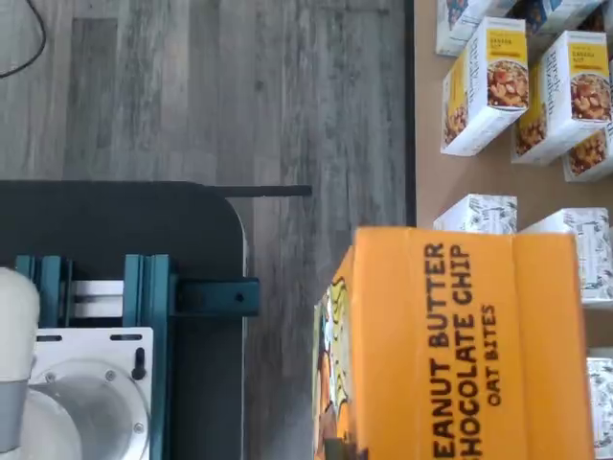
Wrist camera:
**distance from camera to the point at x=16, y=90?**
Approximately 1.038 metres.

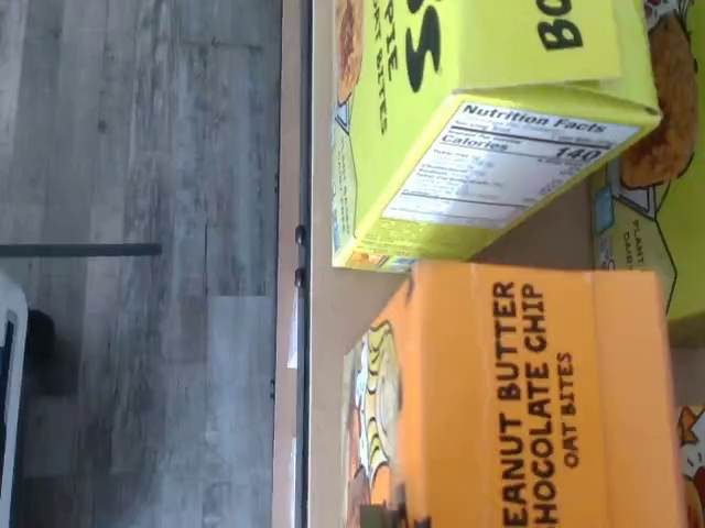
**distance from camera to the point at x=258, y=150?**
Approximately 1.070 metres.

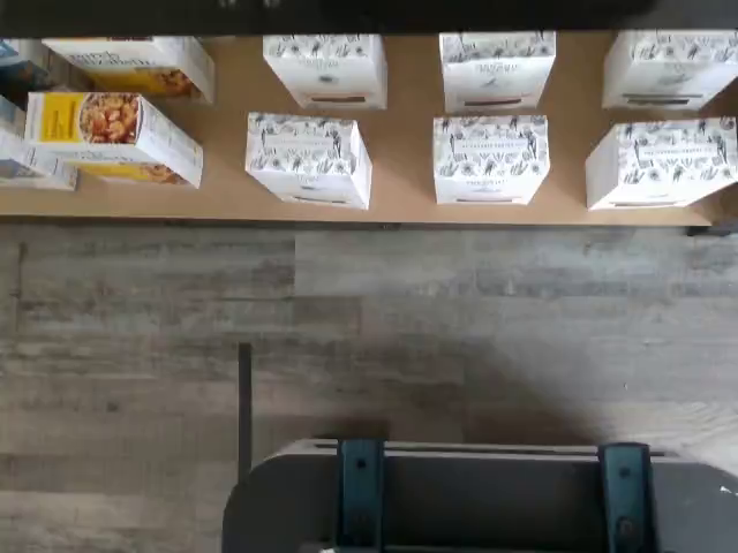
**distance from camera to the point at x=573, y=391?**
Approximately 0.974 metres.

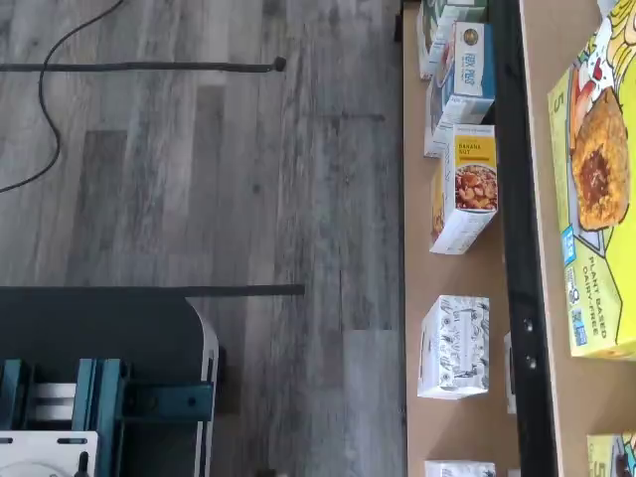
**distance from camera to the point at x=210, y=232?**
Approximately 1.097 metres.

